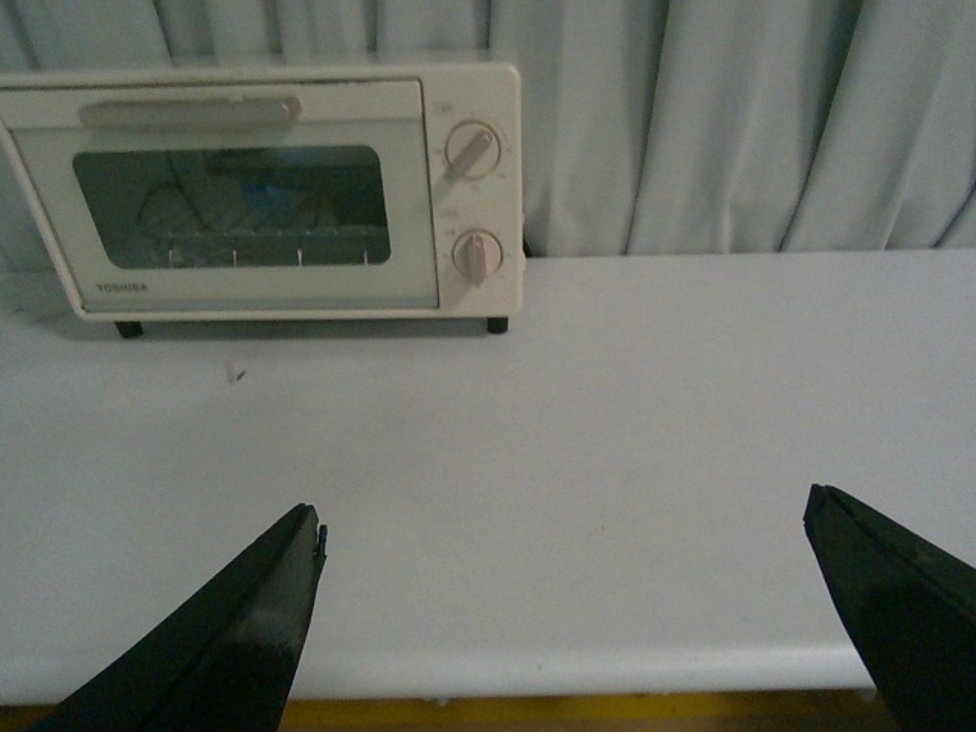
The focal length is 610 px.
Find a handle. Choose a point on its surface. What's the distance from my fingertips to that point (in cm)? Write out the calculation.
Where the fingertips would meet: at (536, 510), depth ~ 10.0 cm
Handle: at (221, 113), depth ~ 42.5 cm
Ahead = object depth - fingertip depth = 42.5 - 10.0 = 32.5 cm
Right of the fingertips ~ -19.6 cm
Down from the fingertips ~ -20.6 cm
Distance = sqrt(ahead**2 + right**2 + down**2) = sqrt(32.5**2 + (-19.6)**2 + (-20.6)**2) = 43.2 cm
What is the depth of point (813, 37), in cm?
51.8
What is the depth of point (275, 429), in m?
0.436
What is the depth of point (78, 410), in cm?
45.8
